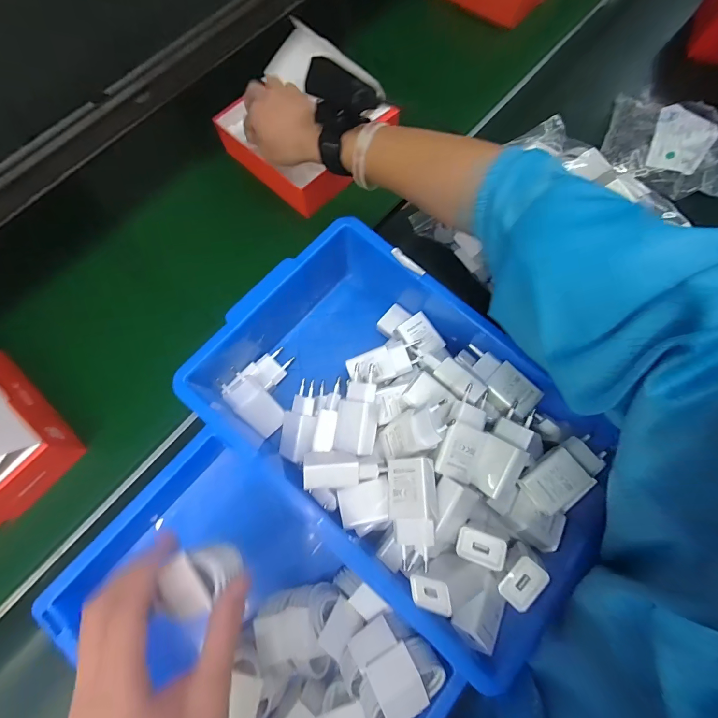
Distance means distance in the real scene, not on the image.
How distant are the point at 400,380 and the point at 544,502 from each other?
0.559 feet

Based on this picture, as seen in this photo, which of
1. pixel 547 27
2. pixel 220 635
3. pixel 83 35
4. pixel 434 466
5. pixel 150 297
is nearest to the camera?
pixel 220 635

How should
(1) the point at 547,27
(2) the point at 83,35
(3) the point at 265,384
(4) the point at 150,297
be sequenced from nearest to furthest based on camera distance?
1. (3) the point at 265,384
2. (4) the point at 150,297
3. (1) the point at 547,27
4. (2) the point at 83,35

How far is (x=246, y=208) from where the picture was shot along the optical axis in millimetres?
549

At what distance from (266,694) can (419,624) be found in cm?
15.6

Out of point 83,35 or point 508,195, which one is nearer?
point 508,195

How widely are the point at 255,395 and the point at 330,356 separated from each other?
0.346 feet

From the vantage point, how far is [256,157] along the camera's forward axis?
1.551ft

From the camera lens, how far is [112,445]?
41.6 centimetres

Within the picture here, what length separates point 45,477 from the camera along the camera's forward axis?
1.246ft

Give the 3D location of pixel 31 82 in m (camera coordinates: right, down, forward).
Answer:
(-0.736, -0.620, 0.804)

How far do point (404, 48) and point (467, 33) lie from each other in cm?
12.1

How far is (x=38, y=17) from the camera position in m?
0.763

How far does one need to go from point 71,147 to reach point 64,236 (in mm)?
135

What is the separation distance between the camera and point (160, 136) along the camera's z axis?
1.908ft

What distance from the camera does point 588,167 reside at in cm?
43.7

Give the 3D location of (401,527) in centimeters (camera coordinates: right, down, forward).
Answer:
(3.4, 13.5, 28.6)

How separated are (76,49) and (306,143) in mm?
882

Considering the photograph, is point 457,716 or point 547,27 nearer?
point 457,716

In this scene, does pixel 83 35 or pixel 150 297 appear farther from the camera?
pixel 83 35

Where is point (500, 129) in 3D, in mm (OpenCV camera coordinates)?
(197, -319, 499)

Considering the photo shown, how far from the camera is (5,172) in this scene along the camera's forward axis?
51.6 centimetres

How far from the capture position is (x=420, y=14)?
67.6cm
